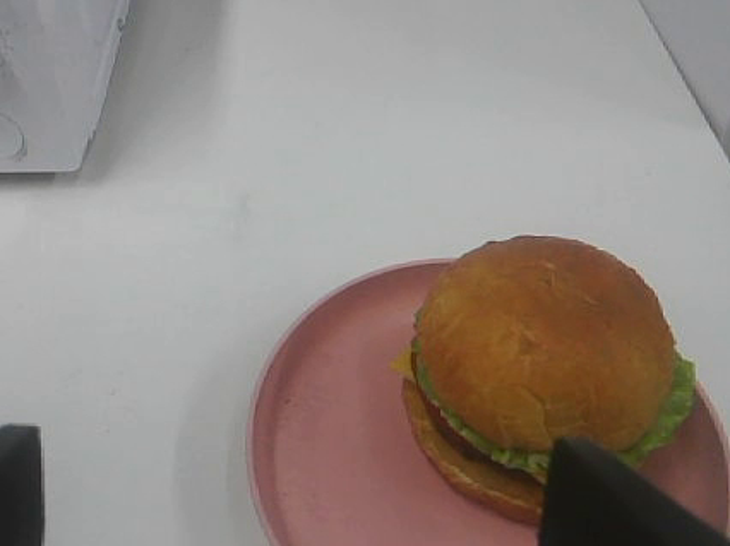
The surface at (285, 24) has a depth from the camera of 0.658 metres.
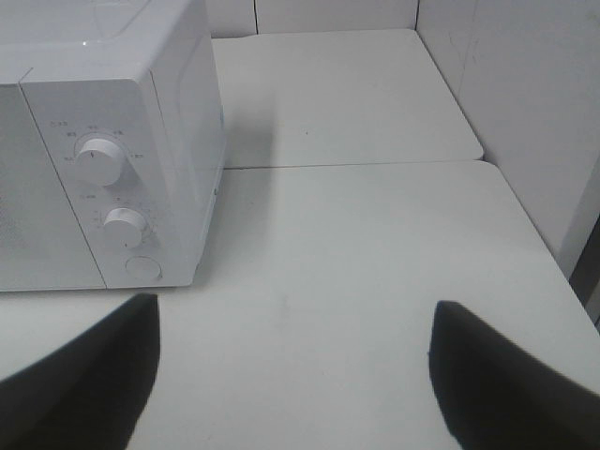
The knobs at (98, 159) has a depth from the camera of 0.387 metres.
